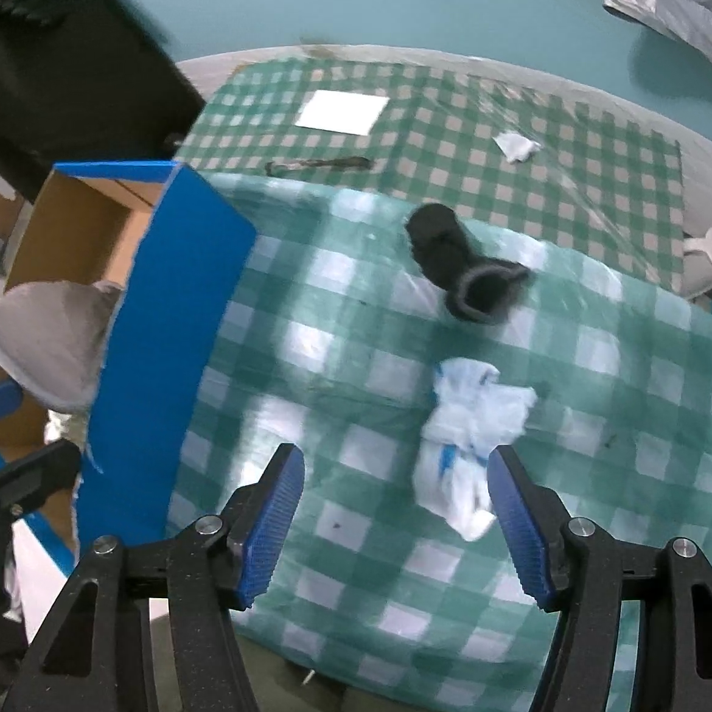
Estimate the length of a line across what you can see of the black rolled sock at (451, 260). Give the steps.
Physical span ≈ 9.0 cm
Opposite edges: (405, 225), (510, 306)
Span in the image = sqrt((510 - 405)^2 + (306 - 225)^2) = 133 px
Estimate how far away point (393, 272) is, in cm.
27.0
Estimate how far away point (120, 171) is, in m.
0.202
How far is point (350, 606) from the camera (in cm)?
24.3
